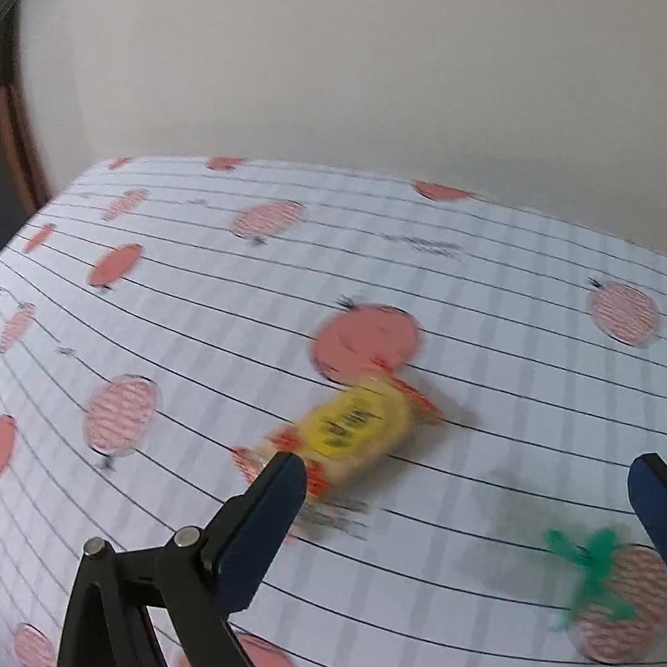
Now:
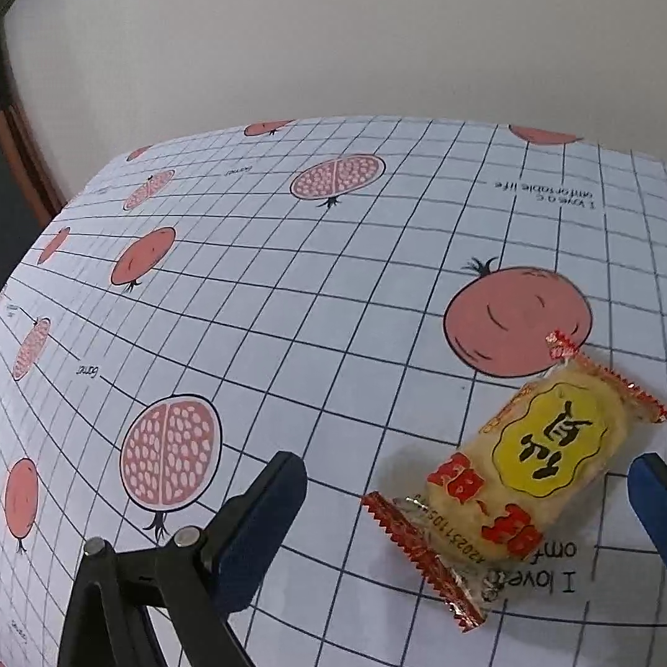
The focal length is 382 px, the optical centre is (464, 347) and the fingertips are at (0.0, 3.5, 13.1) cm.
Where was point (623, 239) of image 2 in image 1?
[475, 286]
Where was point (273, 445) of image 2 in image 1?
[188, 414]
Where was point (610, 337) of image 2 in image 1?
[430, 362]
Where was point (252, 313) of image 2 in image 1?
[187, 322]
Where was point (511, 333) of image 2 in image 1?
[355, 354]
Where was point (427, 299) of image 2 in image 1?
[306, 325]
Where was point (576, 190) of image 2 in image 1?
[449, 243]
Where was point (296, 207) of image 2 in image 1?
[232, 243]
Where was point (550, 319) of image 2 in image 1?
[384, 346]
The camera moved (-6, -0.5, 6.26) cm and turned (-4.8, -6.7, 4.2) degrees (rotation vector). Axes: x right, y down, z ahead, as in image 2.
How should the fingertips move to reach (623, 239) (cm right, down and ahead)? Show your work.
Same point in image 1: (475, 286)
Lens distortion: too large to triangulate
Depth by eye ≈ 20.7 cm
Right of the camera ≈ 9.5 cm
Down from the camera ≈ -6.4 cm
Offset = (right, down, depth) − fingertips = (9.5, -6.4, 20.7) − (0.0, 3.5, 13.1) = (9.5, -9.9, 7.6) cm
Between the fingers? no
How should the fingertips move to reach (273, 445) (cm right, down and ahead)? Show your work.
Same point in image 1: (188, 414)
Lens distortion: too large to triangulate
Depth by eye ≈ 14.0 cm
Right of the camera ≈ -7.9 cm
Down from the camera ≈ 4.0 cm
Offset = (right, down, depth) − fingertips = (-7.9, 4.0, 14.0) − (0.0, 3.5, 13.1) = (-7.9, 0.5, 0.9) cm
Between the fingers? no
